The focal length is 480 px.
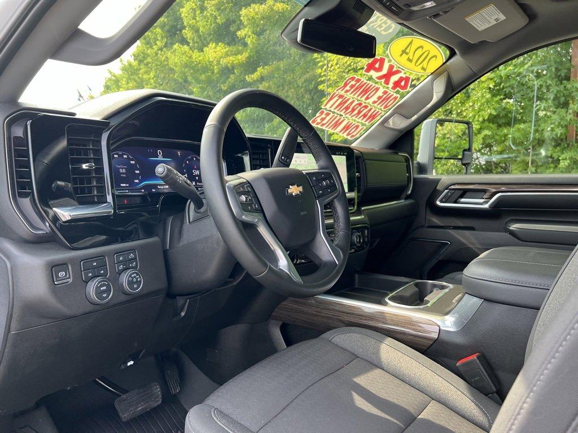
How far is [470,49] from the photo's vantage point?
238 cm

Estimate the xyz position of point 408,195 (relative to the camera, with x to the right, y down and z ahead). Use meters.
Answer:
(0.68, -0.12, 2.74)

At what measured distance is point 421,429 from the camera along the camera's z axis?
1009mm

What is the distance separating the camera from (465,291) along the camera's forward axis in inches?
62.9

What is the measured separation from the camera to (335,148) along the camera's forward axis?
2.12 meters

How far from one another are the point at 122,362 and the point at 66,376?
25 centimetres

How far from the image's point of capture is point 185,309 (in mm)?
1480

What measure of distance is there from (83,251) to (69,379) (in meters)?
0.41

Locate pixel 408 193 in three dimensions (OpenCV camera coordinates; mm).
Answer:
(679, -133, 2732)

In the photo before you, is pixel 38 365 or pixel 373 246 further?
pixel 373 246

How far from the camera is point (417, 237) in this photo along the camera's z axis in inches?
107

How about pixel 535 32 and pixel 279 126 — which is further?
pixel 535 32

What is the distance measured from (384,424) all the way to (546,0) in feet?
6.13

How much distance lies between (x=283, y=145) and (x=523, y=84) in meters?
1.59

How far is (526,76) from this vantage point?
92.9 inches

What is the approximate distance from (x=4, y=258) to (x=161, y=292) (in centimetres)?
38

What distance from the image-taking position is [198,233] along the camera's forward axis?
125 cm

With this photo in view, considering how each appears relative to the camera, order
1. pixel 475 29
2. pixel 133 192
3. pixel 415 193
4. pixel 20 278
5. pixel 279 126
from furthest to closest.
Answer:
pixel 415 193, pixel 475 29, pixel 279 126, pixel 133 192, pixel 20 278

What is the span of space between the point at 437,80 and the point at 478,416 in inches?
74.6

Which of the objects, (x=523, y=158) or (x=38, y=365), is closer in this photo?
(x=38, y=365)

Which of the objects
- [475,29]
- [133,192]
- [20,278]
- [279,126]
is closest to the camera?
[20,278]

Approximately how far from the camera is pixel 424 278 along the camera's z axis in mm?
2676

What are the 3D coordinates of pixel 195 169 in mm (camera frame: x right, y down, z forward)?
(-297, -148, 1526)
